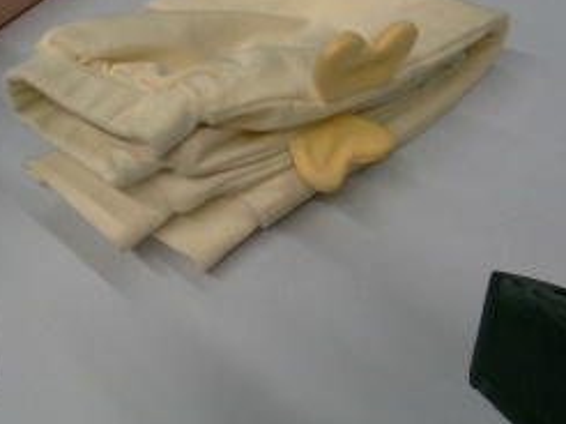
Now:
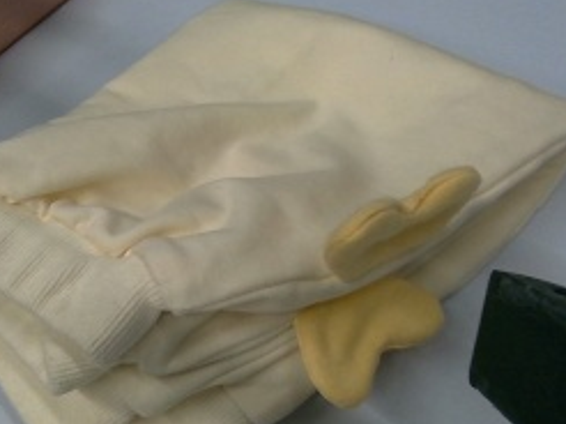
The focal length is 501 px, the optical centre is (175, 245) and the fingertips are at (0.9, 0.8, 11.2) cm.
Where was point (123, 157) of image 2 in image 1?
[165, 38]
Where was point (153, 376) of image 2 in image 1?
[187, 177]
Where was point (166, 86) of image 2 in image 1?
[194, 4]
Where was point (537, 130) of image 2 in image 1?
[463, 24]
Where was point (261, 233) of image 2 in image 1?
[270, 69]
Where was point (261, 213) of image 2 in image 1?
[270, 60]
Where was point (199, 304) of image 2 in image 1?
[227, 108]
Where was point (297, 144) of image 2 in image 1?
[294, 41]
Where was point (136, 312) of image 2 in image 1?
[183, 115]
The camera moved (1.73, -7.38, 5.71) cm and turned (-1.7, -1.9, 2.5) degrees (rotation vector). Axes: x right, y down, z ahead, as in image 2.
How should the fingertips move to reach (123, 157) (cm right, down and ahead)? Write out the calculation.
Match in image 1: (165, 38)
Lens distortion: small
Without the rotation = (165, 38) rotated by (1.7, 1.9, -2.5) degrees = (172, 21)
Parallax in y = 21 - 157 = -136 px
Pixels from centre = 21 - 245 = -224 px
Depth = (focal length * move down - pixels from centre * move ahead) / parallax = (501 * (-7.38) - (-224) * 5.71) / (-136) = (-3697.38 - (-1279.04)) / (-136) = -2418.34 / (-136) = 17.8 cm
Right of the camera = (x - centre x) * depth / focal length = (123 - 175) * 17.8 / 501 = -1.8 cm
Down from the camera = (y - centre y) * depth / focal length = (157 - 245) * 17.8 / 501 = -3.1 cm
From the fingertips = (right, down, depth) - fingertips = (-1.8, -3.1, 17.8) - (0.9, 0.8, 11.2) = (-2.7, -3.9, 6.6) cm
Would closing now pinch that exact spot? no
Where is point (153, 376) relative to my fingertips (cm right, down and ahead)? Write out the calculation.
Match in image 1: (187, 177)
Lens distortion: small
Without the rotation = (187, 177) rotated by (1.7, 1.9, -2.5) degrees = (200, 161)
Parallax in y = 161 - 376 = -215 px
Pixels from centre = 161 - 245 = -84 px
Depth = (focal length * move down - pixels from centre * move ahead) / parallax = (501 * (-7.38) - (-84) * 5.71) / (-215) = (-3697.38 - (-479.64)) / (-215) = -3217.74 / (-215) = 15.0 cm
Right of the camera = (x - centre x) * depth / focal length = (153 - 175) * 15.0 / 501 = -0.7 cm
Down from the camera = (y - centre y) * depth / focal length = (376 - 245) * 15.0 / 501 = 3.9 cm
From the fingertips = (right, down, depth) - fingertips = (-0.7, 3.9, 15.0) - (0.9, 0.8, 11.2) = (-1.6, 3.1, 3.8) cm
Would closing now pinch that exact spot? no
